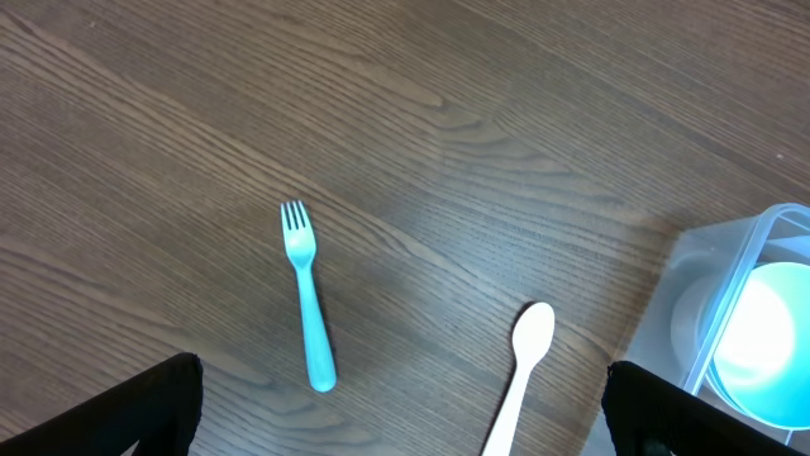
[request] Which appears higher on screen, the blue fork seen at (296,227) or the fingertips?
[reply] In the picture, the blue fork seen at (296,227) appears higher than the fingertips.
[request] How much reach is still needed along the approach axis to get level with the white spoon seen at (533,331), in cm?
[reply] The white spoon seen at (533,331): 20.3 cm.
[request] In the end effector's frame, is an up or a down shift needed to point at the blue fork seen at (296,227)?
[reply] Shift down.
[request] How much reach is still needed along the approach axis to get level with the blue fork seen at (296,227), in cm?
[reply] The blue fork seen at (296,227): 23.9 cm.
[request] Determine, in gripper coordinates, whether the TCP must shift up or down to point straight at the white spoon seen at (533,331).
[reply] You'd move down.
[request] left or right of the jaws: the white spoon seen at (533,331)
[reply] It's right for the white spoon seen at (533,331).
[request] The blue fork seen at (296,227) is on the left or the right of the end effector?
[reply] Hmm, left.
